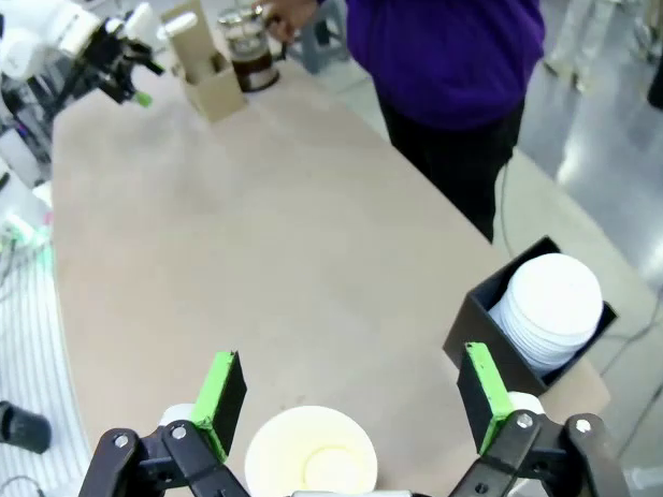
* **depth to the surface at x=89, y=151:** 0.73 metres.
* **depth of the surface at x=412, y=70:** 0.54 metres.
* **the surface at x=359, y=304 camera range:** 0.48 metres.
* **the surface at x=359, y=304 to the surface at x=647, y=187 dist:** 2.08 metres.
* **the surface at x=47, y=248 observed depth:** 0.78 metres.
* **lens-to-surface at x=401, y=452 distance:** 0.37 metres.
